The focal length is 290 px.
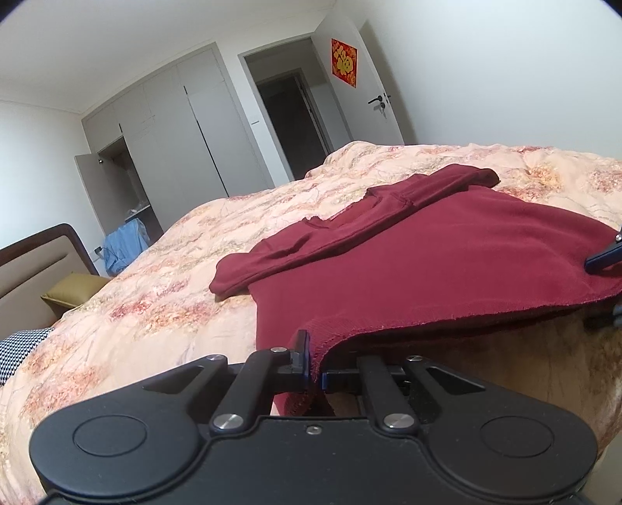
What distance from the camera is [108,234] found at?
2.441 metres

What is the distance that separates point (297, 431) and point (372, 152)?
1.326 meters

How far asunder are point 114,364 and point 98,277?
1.612 m

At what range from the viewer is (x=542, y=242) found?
208mm

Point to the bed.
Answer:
(156, 303)

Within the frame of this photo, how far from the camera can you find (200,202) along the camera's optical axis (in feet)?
9.367

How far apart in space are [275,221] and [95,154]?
314.5 cm

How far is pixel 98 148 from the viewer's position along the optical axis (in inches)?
95.62

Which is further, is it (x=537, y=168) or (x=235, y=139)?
(x=235, y=139)

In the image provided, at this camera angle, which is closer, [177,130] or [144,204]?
[177,130]

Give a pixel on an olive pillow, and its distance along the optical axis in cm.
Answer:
(74,289), 129.6 cm

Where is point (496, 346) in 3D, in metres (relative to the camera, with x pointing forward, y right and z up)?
(0.177, 0.132, -0.058)

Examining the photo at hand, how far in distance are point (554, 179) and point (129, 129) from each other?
3.493 meters

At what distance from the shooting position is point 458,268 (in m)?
0.225

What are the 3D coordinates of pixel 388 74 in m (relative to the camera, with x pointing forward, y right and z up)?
(2.339, 0.719, 1.893)

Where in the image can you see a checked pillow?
(20, 350)

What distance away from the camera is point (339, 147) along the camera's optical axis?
4132 millimetres

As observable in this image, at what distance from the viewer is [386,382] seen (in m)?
0.080

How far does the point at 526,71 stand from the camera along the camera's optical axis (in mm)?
1045

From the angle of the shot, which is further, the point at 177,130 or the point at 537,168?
the point at 177,130

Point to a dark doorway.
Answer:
(296, 113)
